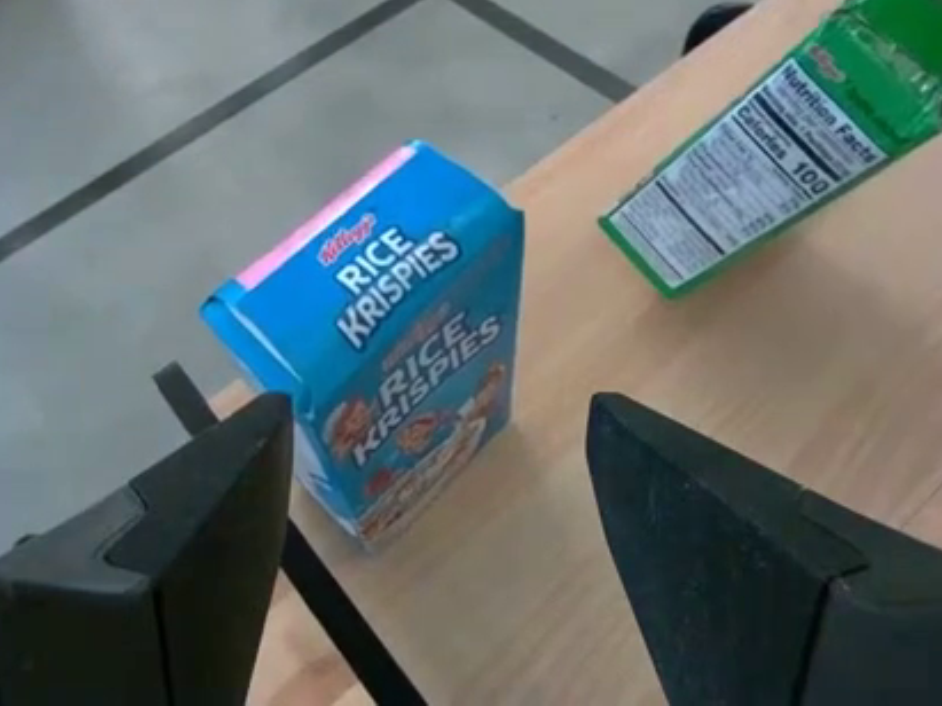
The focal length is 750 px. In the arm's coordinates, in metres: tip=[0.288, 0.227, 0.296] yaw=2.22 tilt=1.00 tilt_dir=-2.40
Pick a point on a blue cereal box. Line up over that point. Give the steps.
Blue cereal box: at (370, 347)
Where the gripper would land: (489, 656)
Offset right in the image ≈ -0.019 m
Offset up in the image ≈ 0.041 m
Image right, in the arm's axes = (cos(yaw), sin(yaw)) = (cos(2.22), sin(2.22)) = (-0.605, 0.797)
Image up, in the arm's axes = (-sin(yaw), cos(yaw)) = (-0.797, -0.605)
Move = offset right × image right + offset up × image up = -0.019 × (-0.605, 0.797) + 0.041 × (-0.797, -0.605) = (-0.021, -0.040) m
Target = tip + move = (0.288, 0.227) + (-0.021, -0.040) = (0.267, 0.187) m
Length of the move = √((-0.021)² + (-0.040)²) = 0.045 m
Already lined up (within 0.02 m)? 0.045 ≥ 0.02, so no
